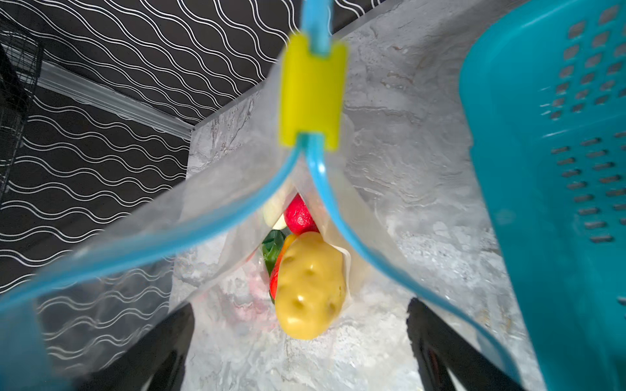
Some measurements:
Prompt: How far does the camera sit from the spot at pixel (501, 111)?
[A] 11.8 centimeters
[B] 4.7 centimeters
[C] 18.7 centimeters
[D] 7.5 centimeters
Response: [A] 11.8 centimeters

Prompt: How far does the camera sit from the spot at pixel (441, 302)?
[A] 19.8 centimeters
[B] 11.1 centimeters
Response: [A] 19.8 centimeters

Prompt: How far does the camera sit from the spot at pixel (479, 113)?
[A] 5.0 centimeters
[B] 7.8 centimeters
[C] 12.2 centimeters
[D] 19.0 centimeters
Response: [C] 12.2 centimeters

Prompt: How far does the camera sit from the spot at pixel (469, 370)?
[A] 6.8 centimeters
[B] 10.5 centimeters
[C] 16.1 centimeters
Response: [A] 6.8 centimeters

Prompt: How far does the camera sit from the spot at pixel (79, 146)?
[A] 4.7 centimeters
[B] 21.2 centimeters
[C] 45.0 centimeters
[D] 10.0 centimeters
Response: [C] 45.0 centimeters

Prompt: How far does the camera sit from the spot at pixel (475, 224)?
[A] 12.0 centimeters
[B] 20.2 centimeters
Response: [B] 20.2 centimeters

